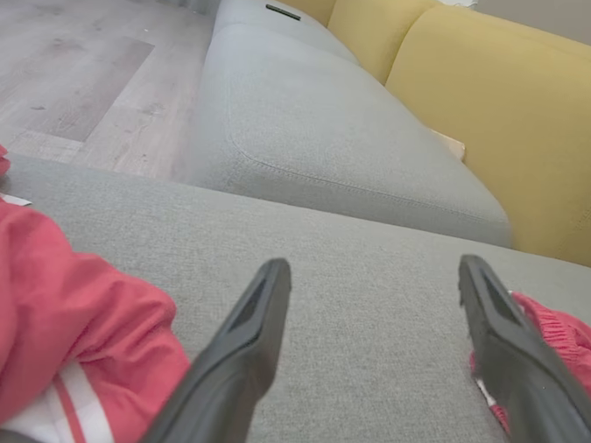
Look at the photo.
> How far is the yellow backrest at [555, 128] from where the picture was taken?
(A) 76.0 centimetres
(B) 124.3 centimetres
(C) 203.1 centimetres
(D) 332.0 centimetres
A
> Could you estimate how far the point at [190, 332] is from the camera?
(A) 25.0 centimetres
(B) 46.1 centimetres
A
> Is the separation between the point at [522, 191] and the camera under 40 centimetres?
(A) Yes
(B) No
B
> Compared with the point at [336, 203], is the point at [163, 77] closer to the camera?
(A) Yes
(B) No
B
> Answer this for the image: the point at [545, 370] closer to the camera than the point at [75, 407]?
(A) No
(B) Yes
B
> Distance of the yellow backrest at [555, 128] relative to the point at [190, 332]?
(A) 252.3 centimetres
(B) 171.7 centimetres
(C) 79.5 centimetres
(D) 116.8 centimetres
C
> Give me the depth of the point at [73, 368].
(A) 42.1 centimetres
(B) 20.5 centimetres
B
> Say how far the point at [73, 368] is from the point at [522, 191].
(A) 163.8 centimetres
(B) 21.3 centimetres
(C) 42.1 centimetres
(D) 83.1 centimetres
D
